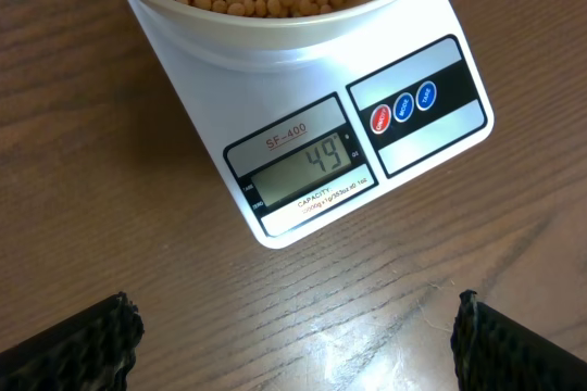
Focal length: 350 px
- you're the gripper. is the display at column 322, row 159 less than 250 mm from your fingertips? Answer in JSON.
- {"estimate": true}
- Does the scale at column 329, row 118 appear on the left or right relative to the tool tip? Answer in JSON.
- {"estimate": "right"}
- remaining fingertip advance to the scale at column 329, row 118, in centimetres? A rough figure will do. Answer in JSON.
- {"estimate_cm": 11}
